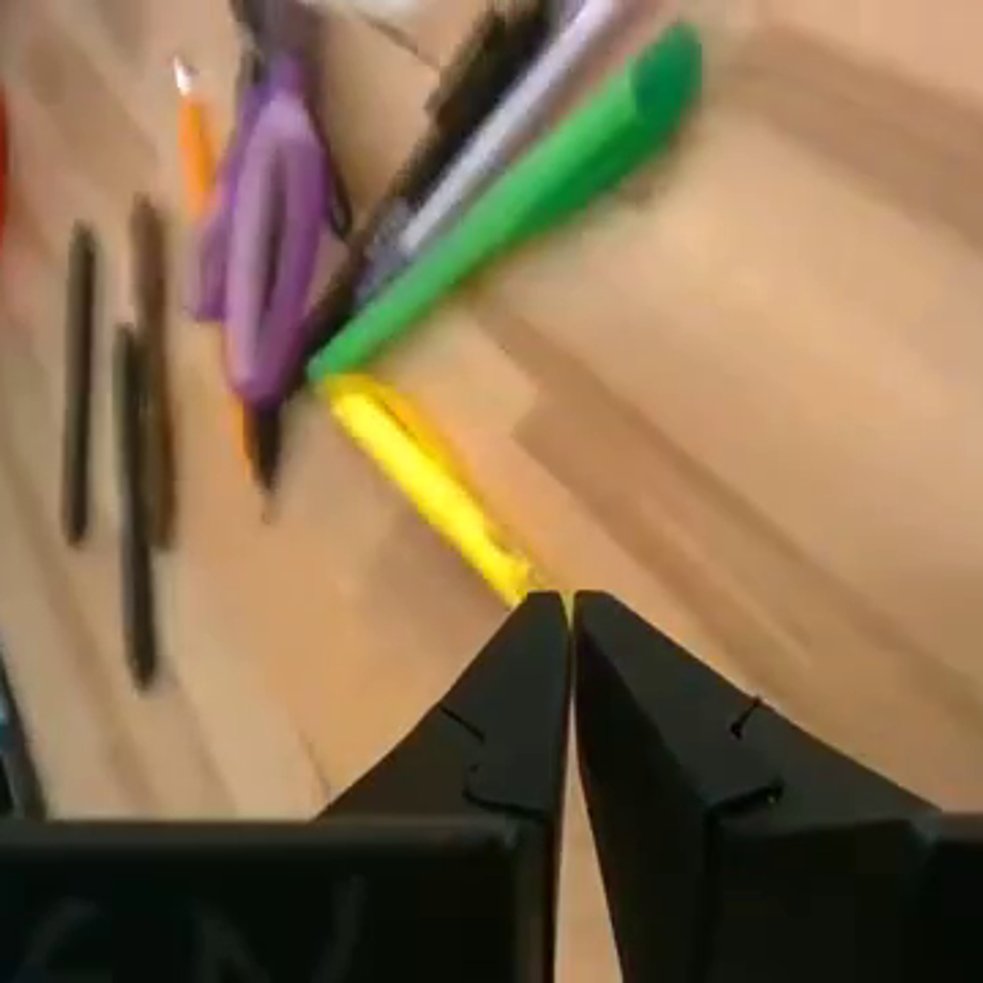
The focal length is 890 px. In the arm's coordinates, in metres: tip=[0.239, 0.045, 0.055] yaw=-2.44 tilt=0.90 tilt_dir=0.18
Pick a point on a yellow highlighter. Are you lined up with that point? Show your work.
Yellow highlighter: pixel (375, 413)
Going straight down, the gripper lands at: (862, 611)
Error right in the image ≈ -0.120 m
Error up in the image ≈ 0.045 m
Image right, in the arm's axes = (cos(yaw), sin(yaw)) = (cos(-2.44), sin(-2.44)) = (-0.764, -0.645)
Image up, in the arm's axes = (-sin(yaw), cos(yaw)) = (0.645, -0.764)
Move = error right * image right + error up * image up = -0.120 * (-0.764, -0.645) + 0.045 * (0.645, -0.764) = (0.121, 0.043) m
Goal = tip + move = (0.239, 0.045) + (0.121, 0.043) = (0.360, 0.088) m
Length of the move = sqrt(0.121^2 + 0.043^2) = 0.128 m
Lined up (within 0.02 m)? 0.128 >= 0.02, so no
